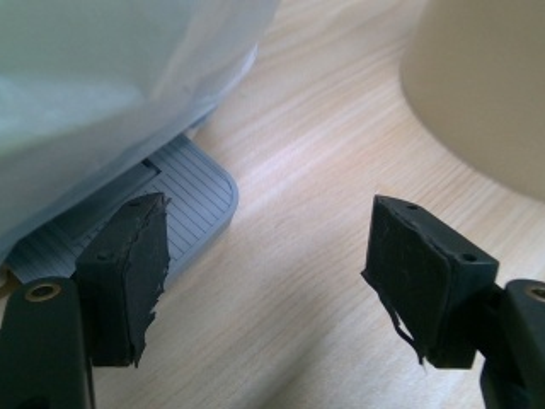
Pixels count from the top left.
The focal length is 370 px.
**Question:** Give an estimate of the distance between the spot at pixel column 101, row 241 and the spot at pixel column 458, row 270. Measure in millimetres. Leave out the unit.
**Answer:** 66

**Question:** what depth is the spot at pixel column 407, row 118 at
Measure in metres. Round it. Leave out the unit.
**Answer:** 0.19

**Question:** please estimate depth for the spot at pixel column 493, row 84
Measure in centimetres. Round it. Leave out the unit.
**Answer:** 16

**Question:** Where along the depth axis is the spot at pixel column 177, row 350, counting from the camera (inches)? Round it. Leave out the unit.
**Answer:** 4

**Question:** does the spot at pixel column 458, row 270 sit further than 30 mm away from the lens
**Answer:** Yes.

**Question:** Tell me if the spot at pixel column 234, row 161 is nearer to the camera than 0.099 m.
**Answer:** No.

